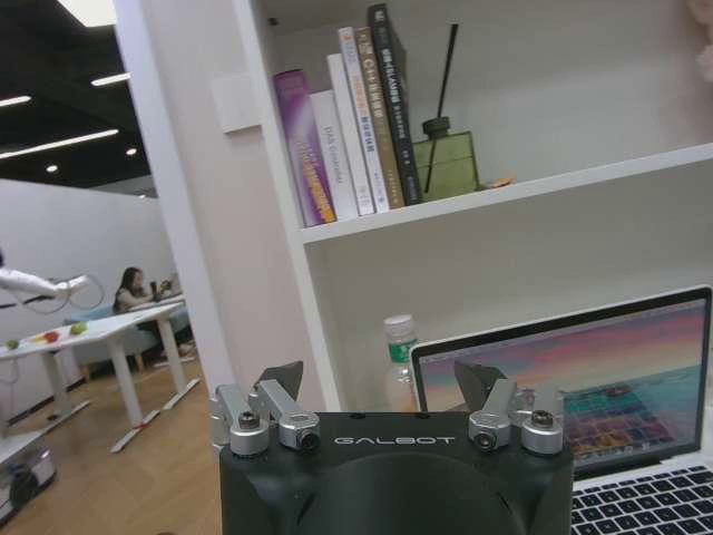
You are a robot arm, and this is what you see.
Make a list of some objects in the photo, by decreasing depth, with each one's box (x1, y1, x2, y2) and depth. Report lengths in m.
1. blue sofa: [65, 305, 189, 379], 4.499 m
2. white table: [0, 304, 199, 453], 2.924 m
3. green glass diffuser bottle: [413, 25, 480, 201], 0.634 m
4. purple book: [274, 70, 336, 226], 0.575 m
5. clear plastic bottle: [384, 314, 418, 412], 0.574 m
6. white book: [328, 54, 374, 215], 0.571 m
7. white book: [311, 90, 359, 221], 0.569 m
8. black book: [368, 3, 422, 205], 0.560 m
9. brown book: [354, 28, 404, 208], 0.558 m
10. white book: [339, 27, 389, 213], 0.554 m
11. silver laptop: [411, 286, 713, 535], 0.445 m

